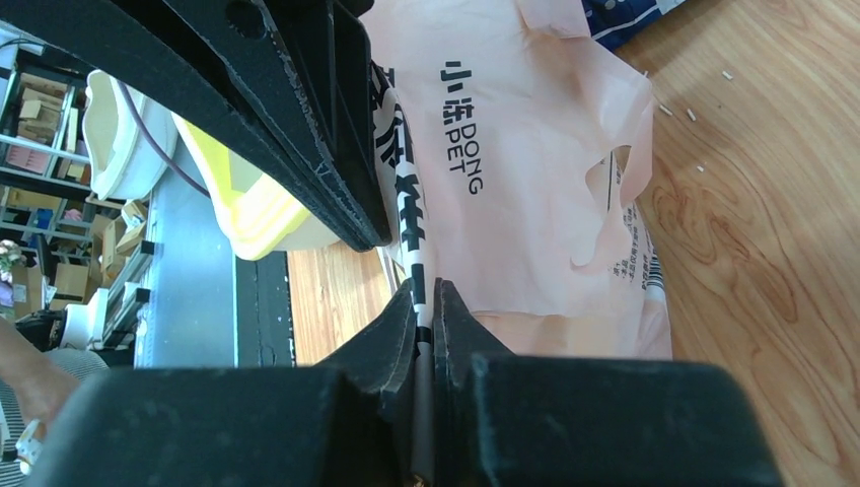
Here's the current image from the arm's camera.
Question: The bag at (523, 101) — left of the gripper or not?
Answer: no

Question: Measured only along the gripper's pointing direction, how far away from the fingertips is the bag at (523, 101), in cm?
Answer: 7.4 cm

